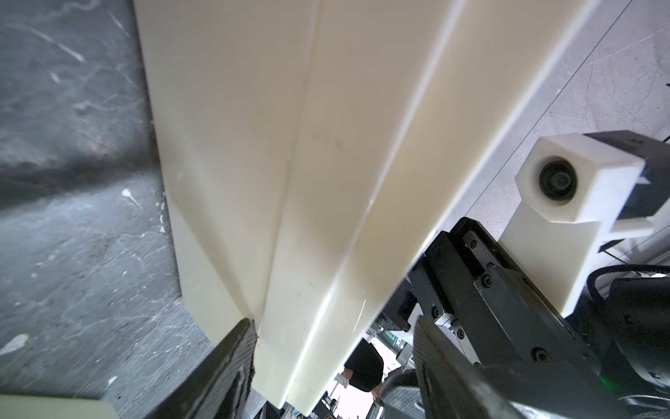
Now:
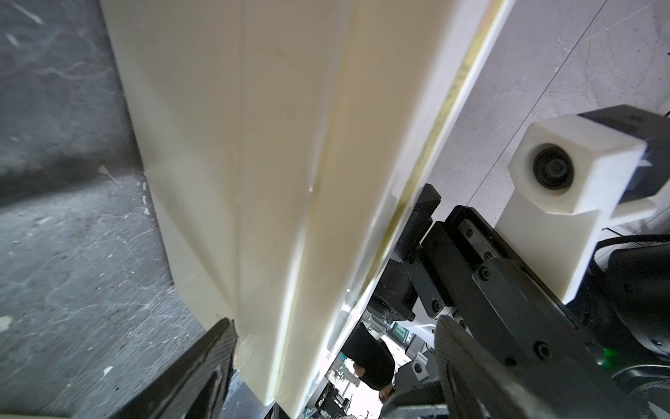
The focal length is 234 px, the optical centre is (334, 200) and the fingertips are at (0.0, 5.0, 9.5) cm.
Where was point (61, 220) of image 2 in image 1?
[83, 241]
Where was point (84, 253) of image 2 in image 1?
[101, 272]
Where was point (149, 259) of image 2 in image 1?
[160, 274]
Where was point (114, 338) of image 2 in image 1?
[121, 350]
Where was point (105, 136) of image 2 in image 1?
[130, 162]
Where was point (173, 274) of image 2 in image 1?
[182, 286]
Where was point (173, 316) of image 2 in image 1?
[178, 326]
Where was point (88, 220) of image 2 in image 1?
[107, 240]
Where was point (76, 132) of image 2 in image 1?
[105, 159]
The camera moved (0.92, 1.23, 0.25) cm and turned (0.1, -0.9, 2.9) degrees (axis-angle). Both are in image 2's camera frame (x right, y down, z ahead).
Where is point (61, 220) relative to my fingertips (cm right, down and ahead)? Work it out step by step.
Same point in image 1: (83, 241)
Lens distortion: small
Without the rotation = (83, 241) rotated by (-0.1, 0.9, -2.9) degrees = (93, 253)
Shift in y = 253 - 220 = 33 px
Pixels from centre = 253 - 200 = 53 px
Depth = (focal length * move down - pixels from centre * move ahead) / shift = (234 * 1.23 - 53 * 0.25) / 33 = (287.82 - 13.25) / 33 = 274.57 / 33 = 8.3 cm
Right of the camera = (x - centre x) * depth / focal length = (61 - 334) * 8.3 / 234 = -9.7 cm
Down from the camera = (y - centre y) * depth / focal length = (220 - 200) * 8.3 / 234 = 0.7 cm
Offset = (right, down, depth) - fingertips = (-9.7, 0.7, 8.3) - (0.0, 5.0, 9.5) = (-9.7, -4.3, -1.2) cm
Between the fingers? no
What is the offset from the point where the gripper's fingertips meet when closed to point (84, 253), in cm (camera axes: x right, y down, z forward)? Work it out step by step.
Same point in image 1: (101, 272)
Lens distortion: small
Without the rotation = (101, 272) rotated by (-0.1, 0.9, -2.9) degrees = (112, 283)
Shift in y = 283 - 253 = 30 px
Pixels from centre = 283 - 200 = 83 px
Depth = (focal length * move down - pixels from centre * move ahead) / shift = (234 * 1.23 - 83 * 0.25) / 30 = (287.82 - 20.75) / 30 = 267.07 / 30 = 8.9 cm
Right of the camera = (x - centre x) * depth / focal length = (84 - 334) * 8.9 / 234 = -9.5 cm
Down from the camera = (y - centre y) * depth / focal length = (253 - 200) * 8.9 / 234 = 2.0 cm
Offset = (right, down, depth) - fingertips = (-9.5, 2.0, 8.9) - (0.0, 5.0, 9.5) = (-9.5, -3.0, -0.6) cm
Between the fingers? no
